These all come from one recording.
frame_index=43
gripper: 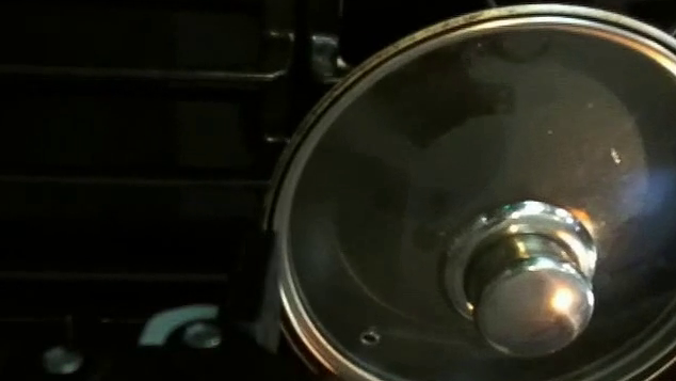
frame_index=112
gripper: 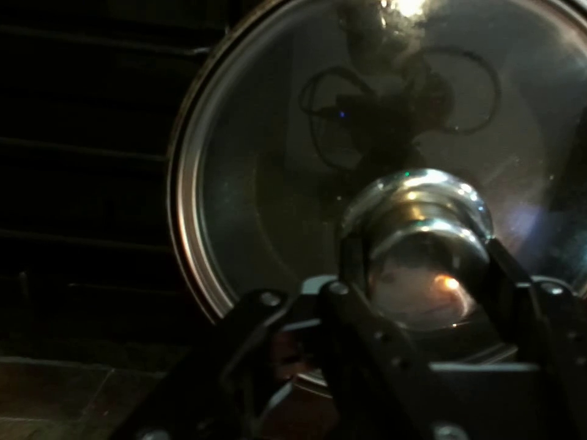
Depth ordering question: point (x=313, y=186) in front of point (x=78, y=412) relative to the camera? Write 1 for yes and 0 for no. 1
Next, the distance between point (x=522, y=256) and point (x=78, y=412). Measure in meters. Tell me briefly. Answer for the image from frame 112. About 0.306m.
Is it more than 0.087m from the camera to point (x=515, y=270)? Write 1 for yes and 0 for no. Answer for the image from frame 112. 1
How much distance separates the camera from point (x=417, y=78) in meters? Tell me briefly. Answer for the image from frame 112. 0.170m from the camera.
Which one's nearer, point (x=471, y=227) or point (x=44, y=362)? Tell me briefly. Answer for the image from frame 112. Point (x=471, y=227), it seems.
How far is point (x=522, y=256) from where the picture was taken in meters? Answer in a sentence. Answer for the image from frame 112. The camera is 0.194m from point (x=522, y=256).
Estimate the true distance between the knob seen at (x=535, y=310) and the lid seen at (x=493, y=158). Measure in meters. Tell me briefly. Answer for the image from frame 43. Best guess: 0.070m.
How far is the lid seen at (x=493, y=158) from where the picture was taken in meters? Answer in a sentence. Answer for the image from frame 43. I'd say 0.318m.
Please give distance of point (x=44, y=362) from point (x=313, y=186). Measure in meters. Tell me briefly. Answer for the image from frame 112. Roughly 0.284m in a straight line.
